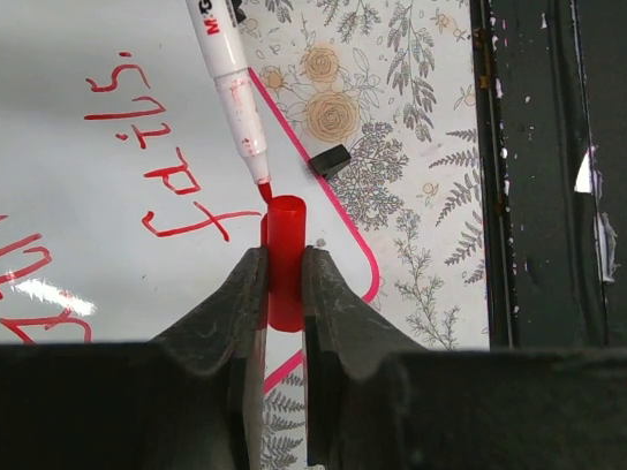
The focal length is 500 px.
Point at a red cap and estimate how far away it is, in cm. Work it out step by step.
Position in the image: (285, 257)
Edges: (285, 196), (285, 331)
Apparent size = 331 - 196 = 135 px
True size ≈ 3.9 cm
Depth = focal length * true size / apparent size = 500 * 3.9 / 135 = 14.4 cm
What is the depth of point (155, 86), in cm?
30.9
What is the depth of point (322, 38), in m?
0.385
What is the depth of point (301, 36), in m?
0.387
